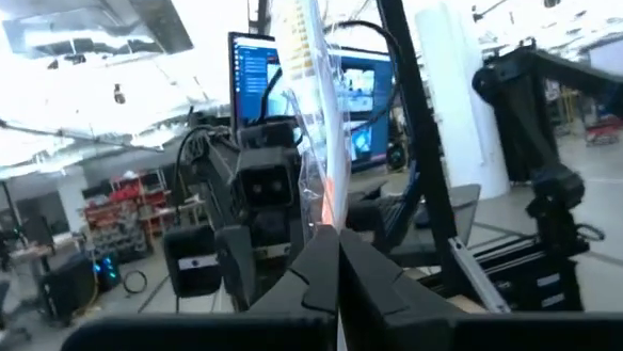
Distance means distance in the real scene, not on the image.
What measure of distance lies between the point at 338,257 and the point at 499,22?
5551mm

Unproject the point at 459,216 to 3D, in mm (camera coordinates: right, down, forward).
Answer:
(374, 103, 881)

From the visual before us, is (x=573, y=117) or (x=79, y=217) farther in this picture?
(x=573, y=117)

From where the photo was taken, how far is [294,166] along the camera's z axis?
0.981 feet

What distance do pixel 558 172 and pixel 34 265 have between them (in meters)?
4.705

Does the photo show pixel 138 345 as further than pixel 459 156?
No

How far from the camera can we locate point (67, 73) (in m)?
3.760

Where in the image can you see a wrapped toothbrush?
[312, 104]

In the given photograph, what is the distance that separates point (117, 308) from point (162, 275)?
2.286ft

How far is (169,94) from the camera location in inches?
164.91

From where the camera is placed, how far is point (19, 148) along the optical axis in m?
4.019

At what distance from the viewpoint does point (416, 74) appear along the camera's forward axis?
0.615 metres

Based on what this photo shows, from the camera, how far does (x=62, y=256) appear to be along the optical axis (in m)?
3.957

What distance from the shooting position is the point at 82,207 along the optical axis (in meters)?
4.274

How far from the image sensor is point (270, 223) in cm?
30.0

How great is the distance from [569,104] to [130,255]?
6.312m

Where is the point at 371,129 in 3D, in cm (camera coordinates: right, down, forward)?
(22.1, -16.9, 128.2)

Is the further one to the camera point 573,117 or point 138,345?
point 573,117
